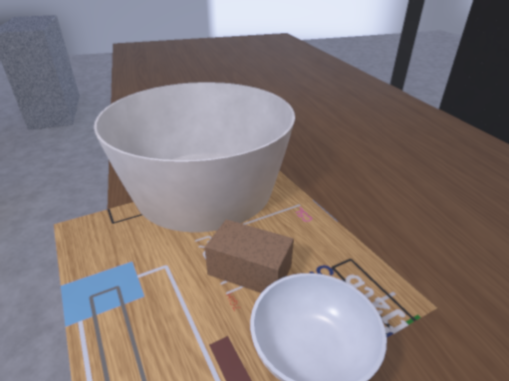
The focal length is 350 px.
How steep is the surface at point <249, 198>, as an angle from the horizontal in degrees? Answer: 76 degrees.
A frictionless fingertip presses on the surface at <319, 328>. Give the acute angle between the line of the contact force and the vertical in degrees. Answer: 0 degrees.
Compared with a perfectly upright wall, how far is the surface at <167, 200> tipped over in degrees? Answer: 13 degrees.
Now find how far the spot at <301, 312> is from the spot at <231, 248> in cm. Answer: 9.2 centimeters.
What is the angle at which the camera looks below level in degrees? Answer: 35 degrees.
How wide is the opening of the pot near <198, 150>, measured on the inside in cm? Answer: 24.5 centimeters.
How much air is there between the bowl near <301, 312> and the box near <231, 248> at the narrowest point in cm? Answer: 0.5 centimeters.
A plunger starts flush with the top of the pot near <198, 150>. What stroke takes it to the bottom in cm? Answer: 11.1 centimeters.
